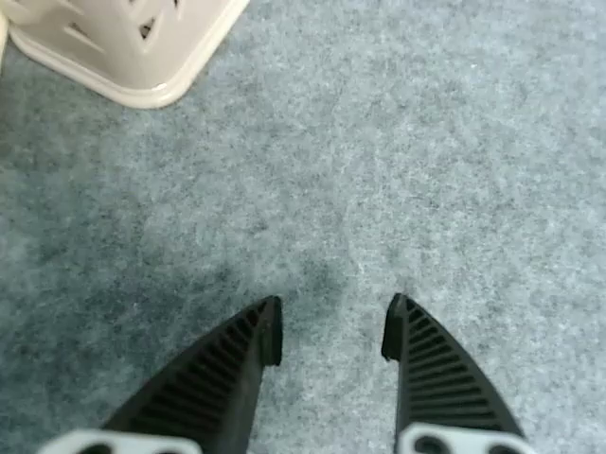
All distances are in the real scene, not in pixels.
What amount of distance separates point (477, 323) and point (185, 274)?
0.104 metres

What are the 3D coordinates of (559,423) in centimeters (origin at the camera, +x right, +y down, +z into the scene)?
(8.5, 6.8, 14.8)

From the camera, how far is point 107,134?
15.3cm

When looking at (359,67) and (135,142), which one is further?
(359,67)

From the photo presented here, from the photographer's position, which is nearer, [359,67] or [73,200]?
[73,200]

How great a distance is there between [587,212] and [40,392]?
8.08 inches

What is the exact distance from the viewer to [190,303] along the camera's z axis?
5.58 inches

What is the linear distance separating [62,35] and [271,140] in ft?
0.243

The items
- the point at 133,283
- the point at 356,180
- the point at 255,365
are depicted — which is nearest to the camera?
the point at 255,365

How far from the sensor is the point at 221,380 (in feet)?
0.300

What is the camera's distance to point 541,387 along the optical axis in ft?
0.495

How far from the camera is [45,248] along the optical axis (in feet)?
0.459

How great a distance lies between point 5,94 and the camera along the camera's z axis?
0.497 feet

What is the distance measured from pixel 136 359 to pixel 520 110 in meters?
0.175

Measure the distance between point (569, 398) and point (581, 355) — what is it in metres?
0.017

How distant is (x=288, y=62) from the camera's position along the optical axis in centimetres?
17.1

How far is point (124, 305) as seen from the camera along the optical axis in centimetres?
13.9

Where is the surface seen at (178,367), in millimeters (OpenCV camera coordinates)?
(-29, 30, 92)

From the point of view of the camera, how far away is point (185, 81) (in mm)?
158

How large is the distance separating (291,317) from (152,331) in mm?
45

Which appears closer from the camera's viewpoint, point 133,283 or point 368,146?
point 133,283

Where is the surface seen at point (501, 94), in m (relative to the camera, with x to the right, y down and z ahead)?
(0.080, -0.057, 0.182)

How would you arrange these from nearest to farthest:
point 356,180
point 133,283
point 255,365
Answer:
point 255,365 → point 133,283 → point 356,180
